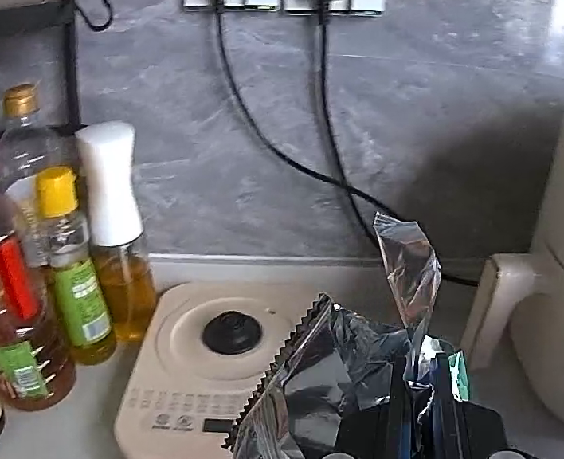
At what distance from the camera does pixel (53, 296) appear in mm? A rough figure will do. Just the number.
414
how far away is pixel (257, 259) from the camera in this shot
Measure in mm. A rough figure will do. Just the number.
520
Pixel (375, 286) or pixel (465, 50): which one is nearer the camera?
pixel (465, 50)
Find the distance between pixel (311, 72) and the camera. Measure in mm. A rough figure will do. Just the number.
431
What's the distance to pixel (537, 123) from the camera position in mm? A rough figure will do. Just the number.
432
What is the distance between the camera and pixel (241, 181) in mm? A rough figure will do. Just the number.
484
